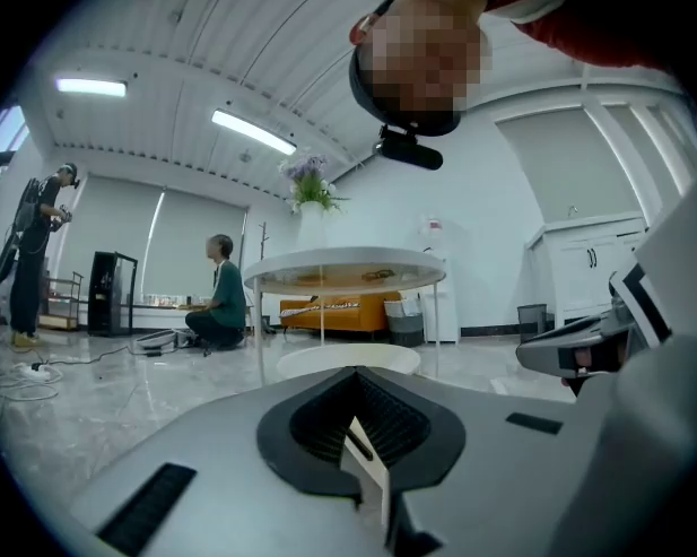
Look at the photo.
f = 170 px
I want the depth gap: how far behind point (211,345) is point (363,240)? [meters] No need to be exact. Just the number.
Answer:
1.0
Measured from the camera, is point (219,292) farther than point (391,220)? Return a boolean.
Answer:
False
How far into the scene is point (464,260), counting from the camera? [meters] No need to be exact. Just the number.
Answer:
1.5
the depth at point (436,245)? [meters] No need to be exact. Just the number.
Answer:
1.5
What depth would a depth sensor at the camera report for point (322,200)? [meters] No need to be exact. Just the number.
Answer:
0.5
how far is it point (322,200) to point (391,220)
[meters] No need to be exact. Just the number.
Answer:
1.8
